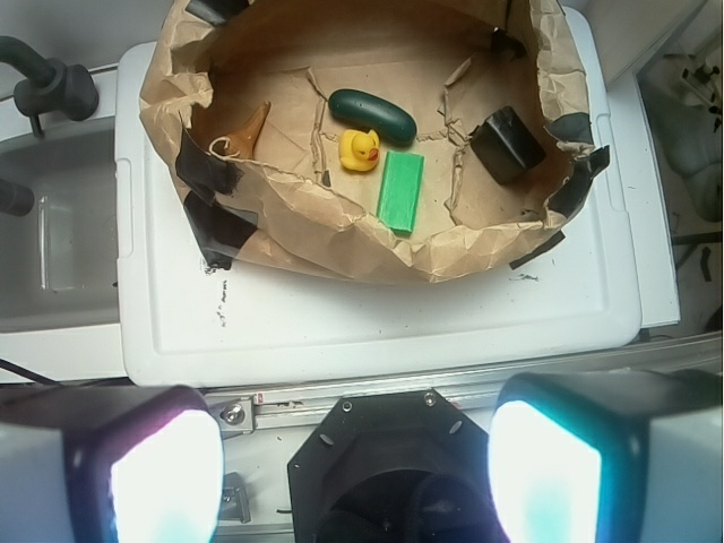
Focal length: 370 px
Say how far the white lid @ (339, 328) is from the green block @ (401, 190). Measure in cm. 11.6cm
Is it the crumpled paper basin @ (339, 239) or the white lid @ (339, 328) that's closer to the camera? the crumpled paper basin
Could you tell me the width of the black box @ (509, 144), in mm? 42mm
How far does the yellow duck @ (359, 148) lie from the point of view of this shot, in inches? 10.9in
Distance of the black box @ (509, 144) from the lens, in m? 0.253m
